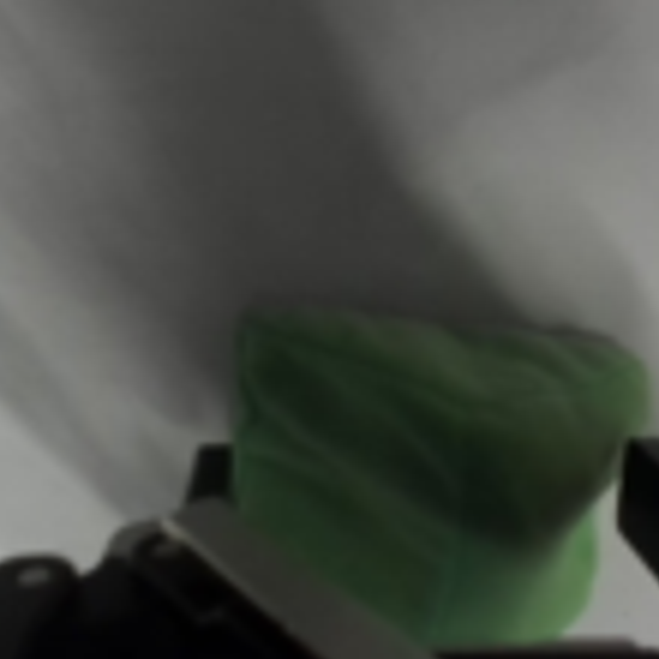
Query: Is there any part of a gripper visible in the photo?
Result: Yes, along the bottom edge.
Query: is the point at (434, 458) nearer to camera compared to point (272, 278)
True or false?
Result: True.
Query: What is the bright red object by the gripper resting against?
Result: The object by the gripper is green, not bright red, and I can't be sure what it is resting against.
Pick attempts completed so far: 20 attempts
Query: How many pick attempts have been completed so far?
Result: So far, 20 pick attempts have been completed.
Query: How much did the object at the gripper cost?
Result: The photo can't show what it cost, so I can't tell.
